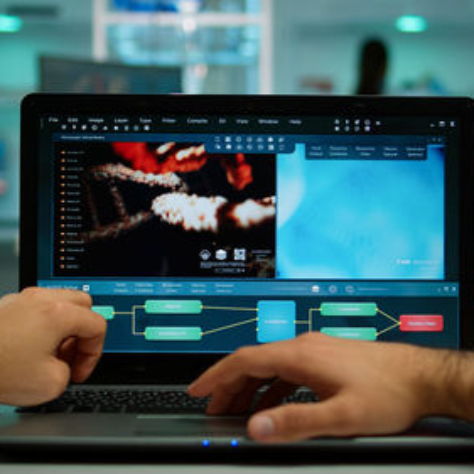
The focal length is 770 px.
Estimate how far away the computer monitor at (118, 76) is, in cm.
192.1
